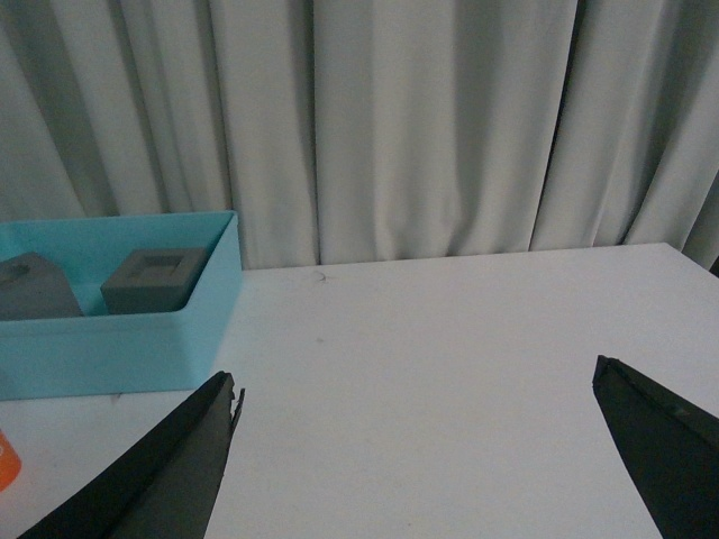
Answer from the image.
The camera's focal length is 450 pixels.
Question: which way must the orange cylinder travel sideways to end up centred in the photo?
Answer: right

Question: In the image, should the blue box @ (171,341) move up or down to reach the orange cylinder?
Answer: down

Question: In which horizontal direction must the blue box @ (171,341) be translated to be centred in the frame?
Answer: right

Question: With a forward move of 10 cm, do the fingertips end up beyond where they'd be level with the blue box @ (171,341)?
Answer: no

